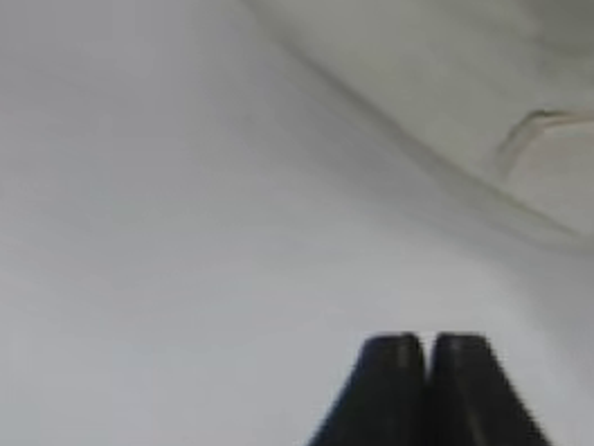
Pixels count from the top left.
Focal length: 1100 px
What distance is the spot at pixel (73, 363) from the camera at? It's 0.209 m away.
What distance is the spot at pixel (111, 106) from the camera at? It's 0.227 m away.
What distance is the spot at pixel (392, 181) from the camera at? It's 0.223 m away.
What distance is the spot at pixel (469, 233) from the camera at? It's 0.220 m away.
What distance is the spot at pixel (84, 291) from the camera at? It's 0.214 m away.
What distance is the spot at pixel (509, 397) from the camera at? It's 0.101 m away.
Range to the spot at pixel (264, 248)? Approximately 0.217 m.
